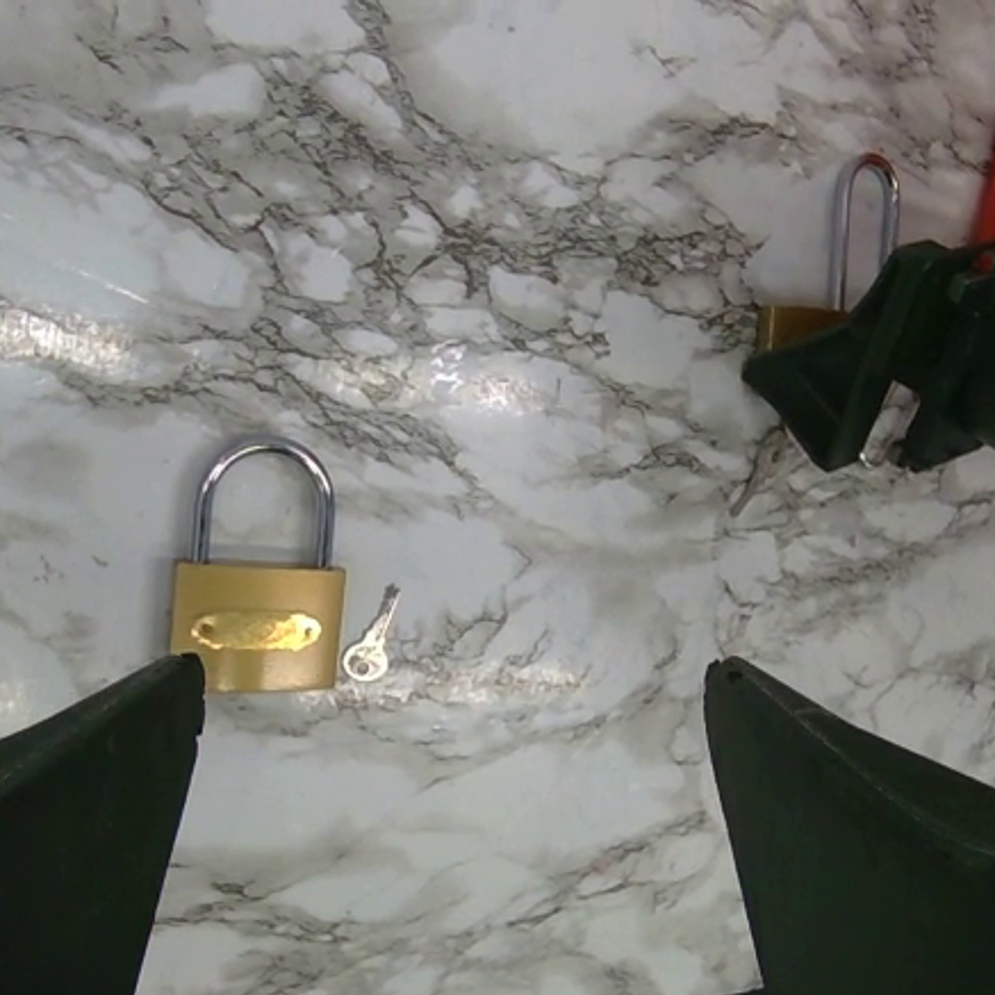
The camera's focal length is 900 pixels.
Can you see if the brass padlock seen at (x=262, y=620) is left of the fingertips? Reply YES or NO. YES
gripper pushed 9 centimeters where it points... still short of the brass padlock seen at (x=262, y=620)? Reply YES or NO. YES
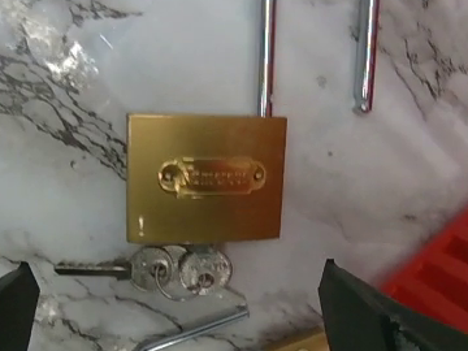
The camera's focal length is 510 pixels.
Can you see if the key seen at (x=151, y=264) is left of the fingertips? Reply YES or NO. YES
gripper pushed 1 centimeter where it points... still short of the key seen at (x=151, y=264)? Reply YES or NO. YES
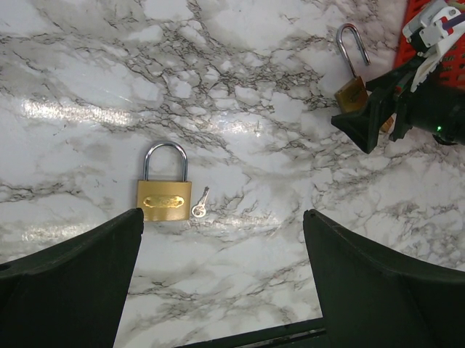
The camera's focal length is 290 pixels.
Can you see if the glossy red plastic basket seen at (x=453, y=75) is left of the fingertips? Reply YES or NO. NO
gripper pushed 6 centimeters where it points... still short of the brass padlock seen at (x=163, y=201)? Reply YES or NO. YES
